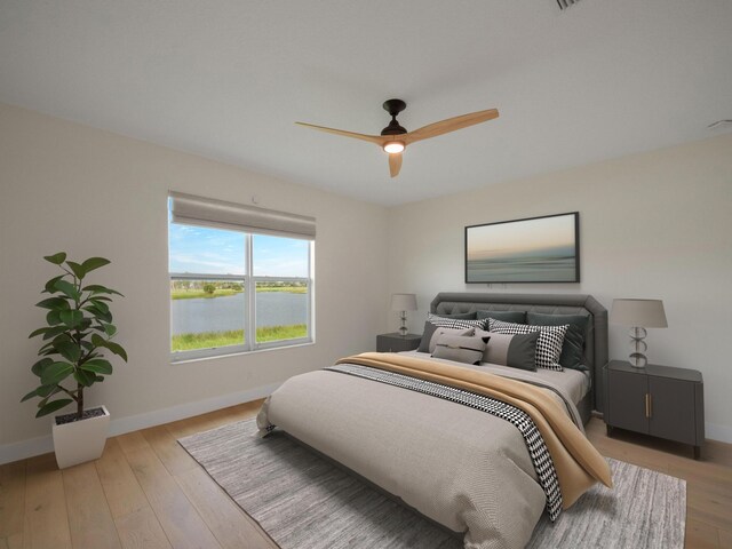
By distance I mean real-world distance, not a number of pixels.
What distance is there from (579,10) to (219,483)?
10.6 feet

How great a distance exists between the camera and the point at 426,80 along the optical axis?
2.02 m

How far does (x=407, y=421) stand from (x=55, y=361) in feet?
7.96

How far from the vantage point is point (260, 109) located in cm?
237

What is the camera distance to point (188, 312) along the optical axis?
131 inches

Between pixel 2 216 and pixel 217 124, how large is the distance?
1.62 m

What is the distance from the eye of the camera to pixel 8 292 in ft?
7.76

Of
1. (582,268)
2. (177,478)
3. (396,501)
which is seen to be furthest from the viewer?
(582,268)

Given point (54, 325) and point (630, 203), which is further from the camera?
point (630, 203)

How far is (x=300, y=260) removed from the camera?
425 cm

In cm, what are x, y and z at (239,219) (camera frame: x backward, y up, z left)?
(-351, 58, 133)

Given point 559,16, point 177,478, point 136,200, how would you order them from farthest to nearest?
point 136,200, point 177,478, point 559,16

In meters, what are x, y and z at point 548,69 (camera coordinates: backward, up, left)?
(-1.91, 1.18, -1.05)

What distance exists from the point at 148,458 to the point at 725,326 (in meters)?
4.64

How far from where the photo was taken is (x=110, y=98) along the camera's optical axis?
7.48ft

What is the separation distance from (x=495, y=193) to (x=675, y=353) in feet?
7.62

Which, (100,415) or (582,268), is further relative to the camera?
(582,268)

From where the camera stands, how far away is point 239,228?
352 cm

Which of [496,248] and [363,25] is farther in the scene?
[496,248]

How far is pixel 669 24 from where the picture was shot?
62.1 inches

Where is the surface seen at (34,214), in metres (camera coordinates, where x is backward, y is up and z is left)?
(-2.47, 0.45, 2.46)

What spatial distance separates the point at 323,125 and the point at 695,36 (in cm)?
217

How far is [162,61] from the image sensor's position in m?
1.89
